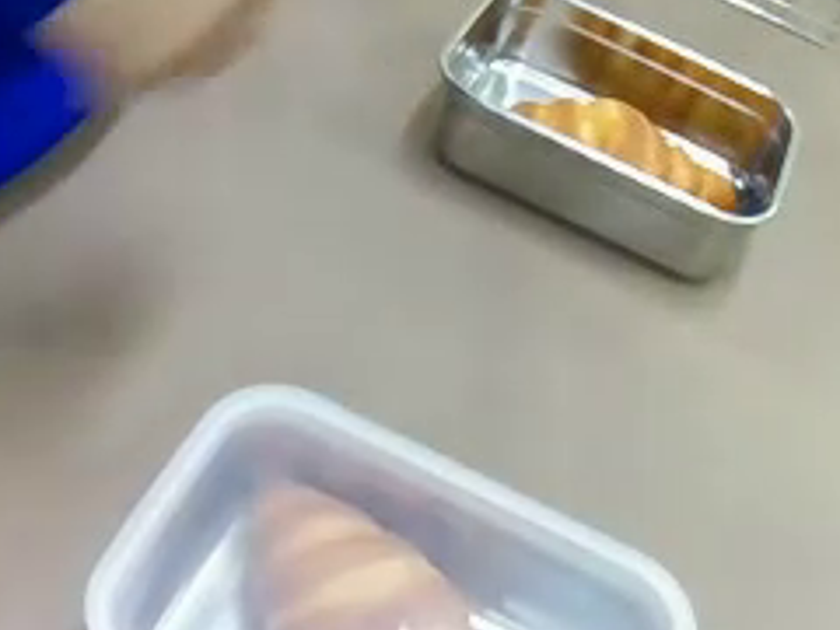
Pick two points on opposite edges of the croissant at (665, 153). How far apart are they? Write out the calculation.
True span: about 11.1 cm
Opposite edges: (554, 100), (737, 188)
Span in pixels = sqrt((737 - 554)^2 + (188 - 100)^2) = 203 px
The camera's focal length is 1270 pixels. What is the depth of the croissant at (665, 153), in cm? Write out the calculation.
Distance from the camera = focal length * true span / span in pixels = 1270 * 11.1 / 203 = 69.4 cm
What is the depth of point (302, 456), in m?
0.472
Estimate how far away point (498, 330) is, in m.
0.591
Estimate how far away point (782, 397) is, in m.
0.613
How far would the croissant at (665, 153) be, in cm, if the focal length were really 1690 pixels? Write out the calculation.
Distance from the camera = focal length * true span / span in pixels = 1690 * 11.1 / 203 = 92.4 cm
